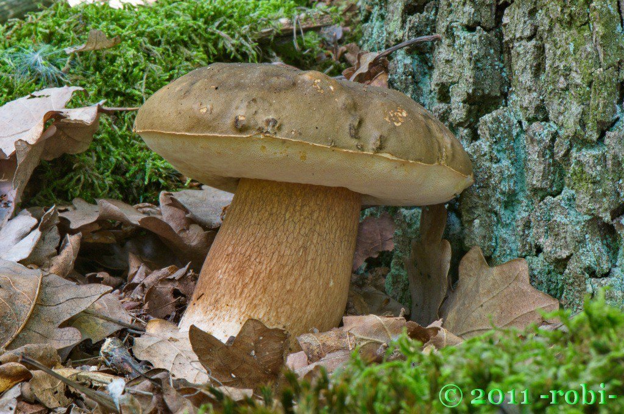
[INFO] the mushroom stem near <278, 259> width estimate: 8.1cm
[INFO] the mushroom stem near <278, 259> z distance from camera: 38.1cm
[INFO] the mushroom near <294, 183>_width: 15.2cm
